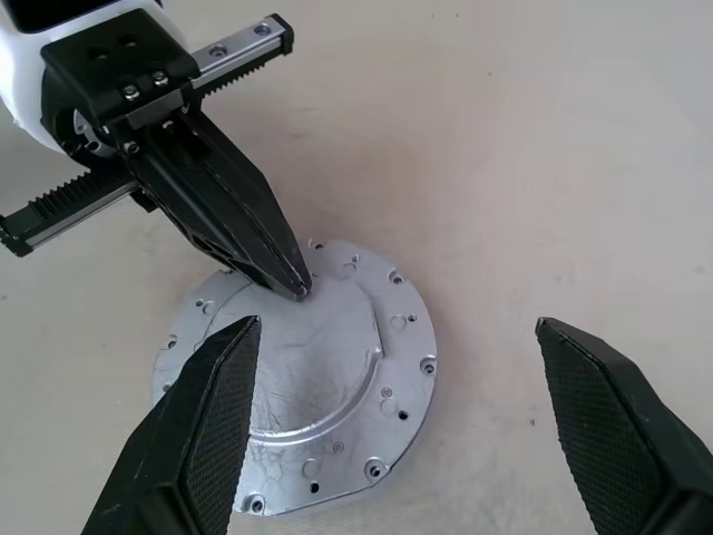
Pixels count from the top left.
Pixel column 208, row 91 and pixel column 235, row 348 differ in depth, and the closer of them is pixel column 235, row 348.
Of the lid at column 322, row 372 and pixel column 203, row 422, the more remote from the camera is the lid at column 322, row 372.
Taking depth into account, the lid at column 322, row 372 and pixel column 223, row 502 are 6.5cm apart.
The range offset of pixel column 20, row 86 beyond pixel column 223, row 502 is 5.9cm.
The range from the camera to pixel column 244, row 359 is 8.9cm.
